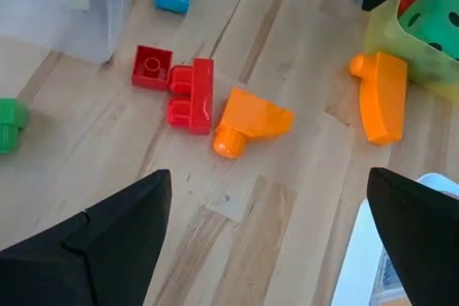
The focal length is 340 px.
**Question:** I'm about to grab the orange block at (379,68). How wide is it? Round it. Tell me briefly.
**Answer:** Around 5 centimeters, I'd say.

**Question:** How far does the red block at (191,78) extend at its longest? Round it. Answer in a sentence.
**Answer:** I'd guess 6 centimeters.

**Question:** Whats the length of the orange block at (379,68)
Round it. Tell me briefly.
**Answer:** Around 10 centimeters, longest side.

**Question:** How far back from the lens is the orange block at (379,68)? Round it. Answer in a sentence.
**Answer:** It's 36 centimeters away.

